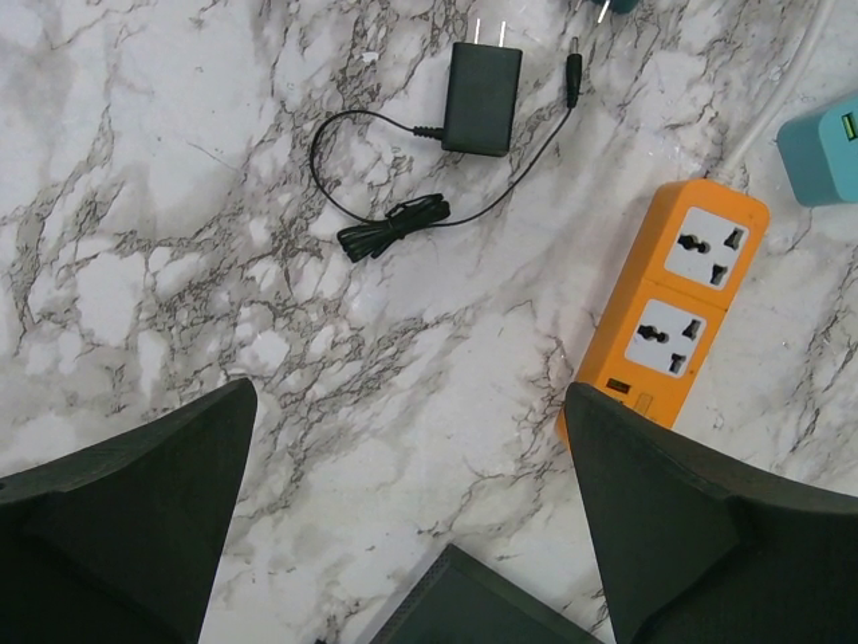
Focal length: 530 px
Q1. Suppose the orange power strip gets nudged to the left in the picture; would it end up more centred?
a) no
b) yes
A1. b

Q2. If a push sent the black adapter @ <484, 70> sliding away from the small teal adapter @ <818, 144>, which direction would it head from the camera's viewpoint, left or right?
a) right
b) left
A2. b

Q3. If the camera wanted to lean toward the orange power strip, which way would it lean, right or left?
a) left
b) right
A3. b

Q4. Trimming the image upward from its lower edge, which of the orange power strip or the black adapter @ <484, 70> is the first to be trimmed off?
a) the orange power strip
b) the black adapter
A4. a

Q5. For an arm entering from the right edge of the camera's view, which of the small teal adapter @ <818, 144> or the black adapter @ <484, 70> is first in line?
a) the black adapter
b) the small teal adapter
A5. b

